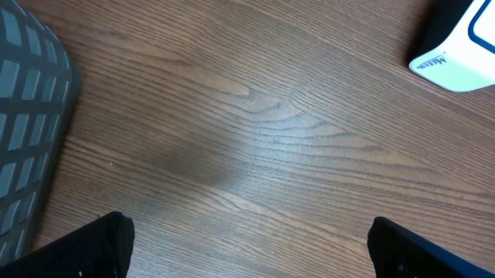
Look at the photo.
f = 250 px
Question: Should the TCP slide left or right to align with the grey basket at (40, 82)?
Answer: left

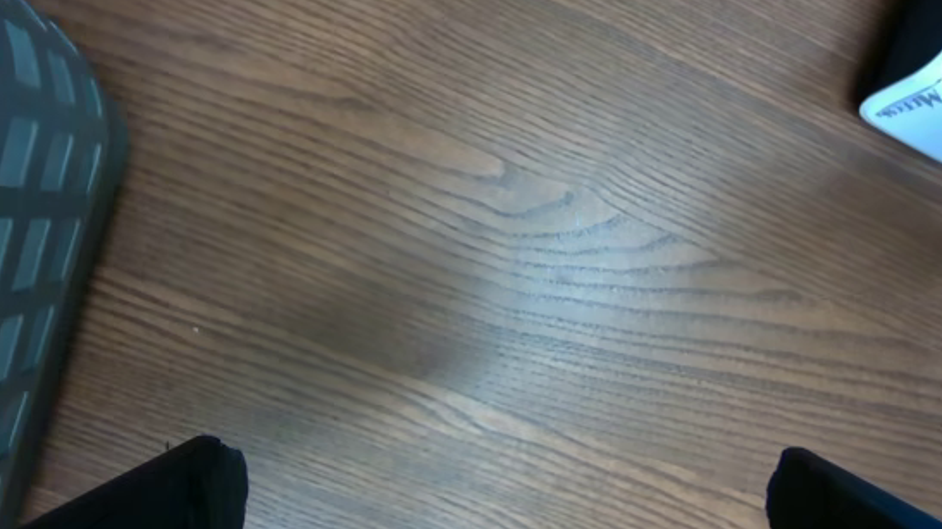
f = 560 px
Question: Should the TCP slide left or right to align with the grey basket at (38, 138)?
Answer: left

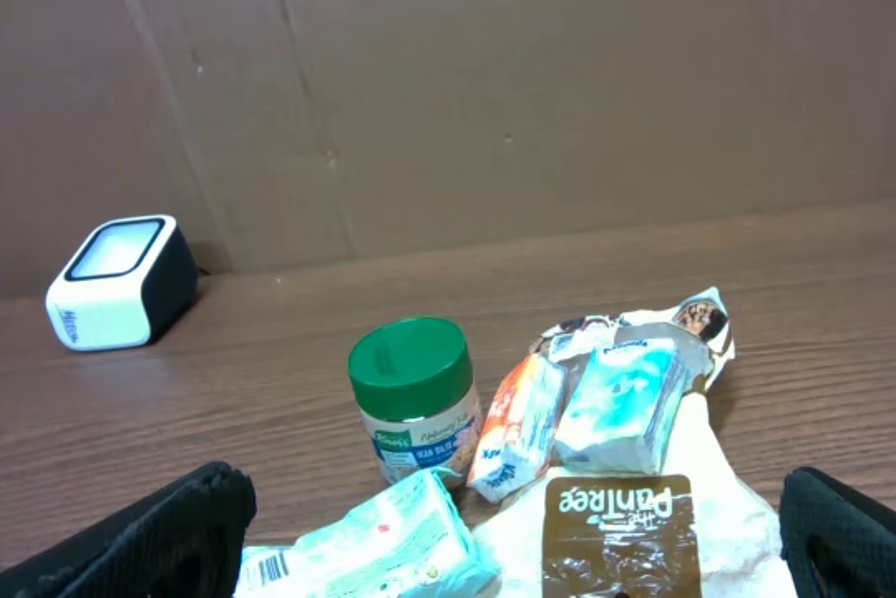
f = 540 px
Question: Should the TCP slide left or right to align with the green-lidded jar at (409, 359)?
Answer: left

